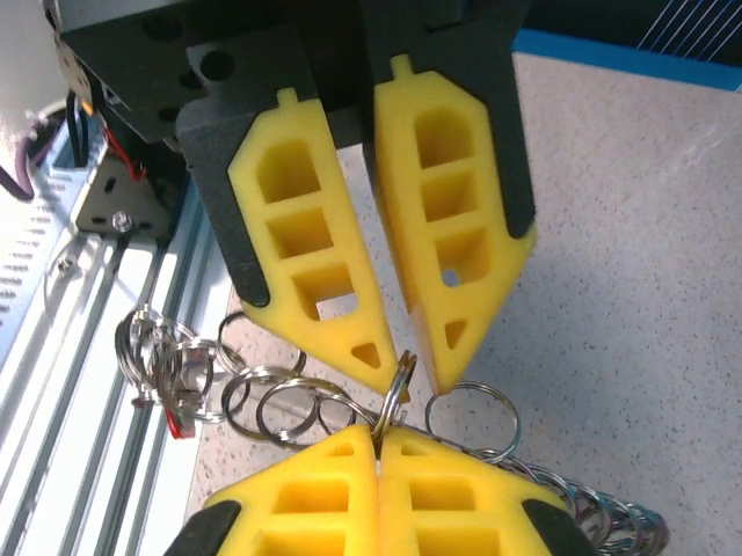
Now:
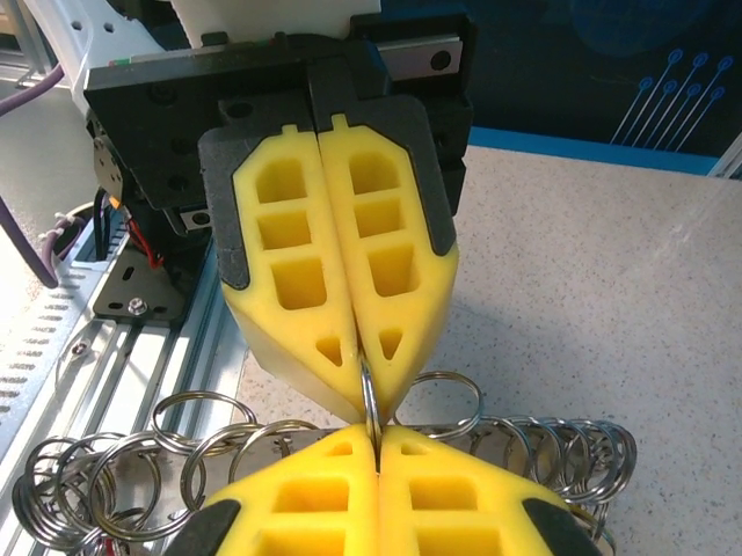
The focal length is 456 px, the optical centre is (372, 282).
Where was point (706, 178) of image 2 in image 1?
[734, 95]
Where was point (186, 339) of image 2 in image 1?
[174, 256]
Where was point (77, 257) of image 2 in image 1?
[54, 165]
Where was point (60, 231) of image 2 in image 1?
[34, 135]
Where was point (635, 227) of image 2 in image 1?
[648, 149]
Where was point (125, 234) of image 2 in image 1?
[104, 142]
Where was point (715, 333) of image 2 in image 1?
[709, 267]
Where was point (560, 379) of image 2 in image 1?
[547, 309]
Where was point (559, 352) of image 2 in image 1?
[550, 282]
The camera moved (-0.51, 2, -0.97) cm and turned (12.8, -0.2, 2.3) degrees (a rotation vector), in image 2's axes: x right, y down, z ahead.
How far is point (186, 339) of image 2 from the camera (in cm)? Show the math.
Same point in image 1: (174, 256)
Lens distortion: small
With the camera's turn undone = (174, 256) rotated by (-12.8, 0.2, -2.3) degrees = (174, 367)
Shift in y = 367 - 339 = 28 px
Pixels from centre = 367 - 282 = 85 px
Depth = (focal length * move down - pixels from centre * move ahead) / shift = (456 * 2 - 85 * (-0.97)) / 28 = (912 - (-82.45)) / 28 = 994.45 / 28 = 35.5 cm
